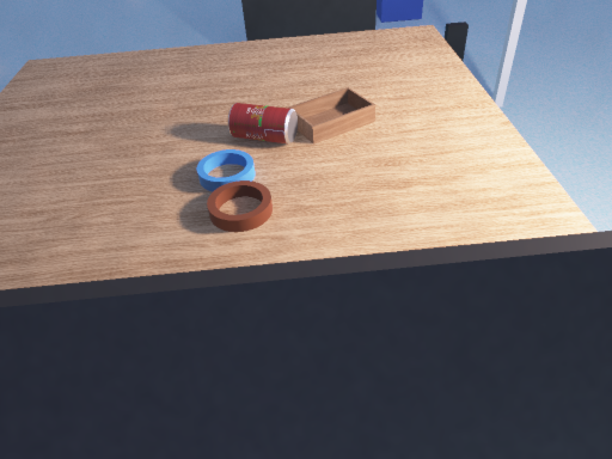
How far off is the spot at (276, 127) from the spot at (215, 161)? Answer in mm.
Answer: 129
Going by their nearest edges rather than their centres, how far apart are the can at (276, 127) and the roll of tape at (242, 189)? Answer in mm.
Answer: 136
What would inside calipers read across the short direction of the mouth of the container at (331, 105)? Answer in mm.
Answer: 87
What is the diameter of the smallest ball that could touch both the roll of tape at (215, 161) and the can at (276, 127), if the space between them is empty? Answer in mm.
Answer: 53
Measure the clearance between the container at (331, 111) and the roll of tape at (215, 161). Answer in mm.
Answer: 131
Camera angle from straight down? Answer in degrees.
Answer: 48
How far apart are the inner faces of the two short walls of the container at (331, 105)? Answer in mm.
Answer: 136
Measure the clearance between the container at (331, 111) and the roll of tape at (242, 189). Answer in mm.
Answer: 176
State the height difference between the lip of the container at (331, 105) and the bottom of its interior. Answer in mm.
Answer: 33
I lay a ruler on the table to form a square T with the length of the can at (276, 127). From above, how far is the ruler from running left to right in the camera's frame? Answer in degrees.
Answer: 69
